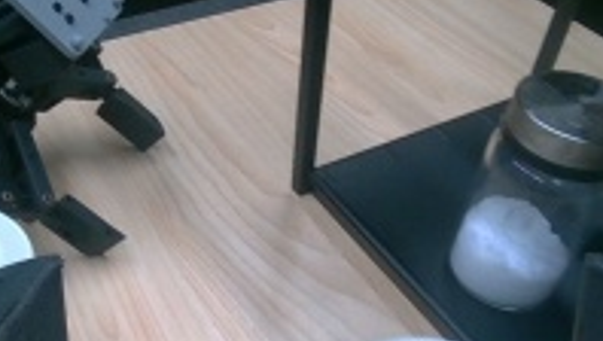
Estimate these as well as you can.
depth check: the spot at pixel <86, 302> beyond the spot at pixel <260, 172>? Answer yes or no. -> no
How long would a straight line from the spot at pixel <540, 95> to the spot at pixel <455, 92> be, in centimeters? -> approximately 20.7 centimeters
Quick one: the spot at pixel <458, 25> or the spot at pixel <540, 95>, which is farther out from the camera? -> the spot at pixel <458, 25>
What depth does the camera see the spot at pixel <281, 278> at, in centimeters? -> approximately 33.0 centimeters
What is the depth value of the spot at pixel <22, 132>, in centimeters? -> approximately 30.1 centimeters
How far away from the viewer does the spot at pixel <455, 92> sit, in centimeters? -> approximately 47.7 centimeters
